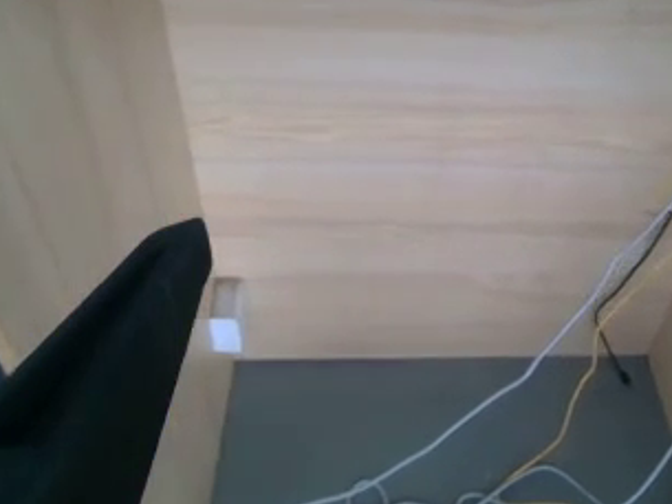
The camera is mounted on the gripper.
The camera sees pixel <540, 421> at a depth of 1.188 meters.
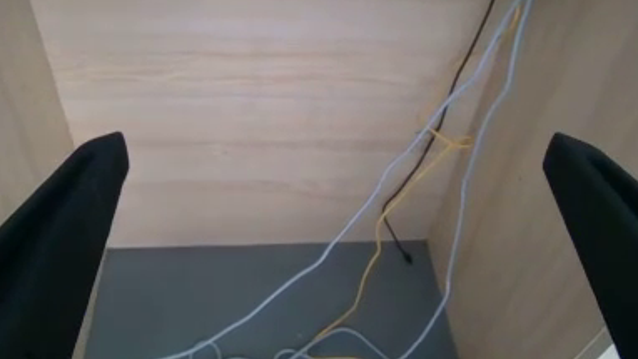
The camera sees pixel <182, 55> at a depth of 0.912 meters.
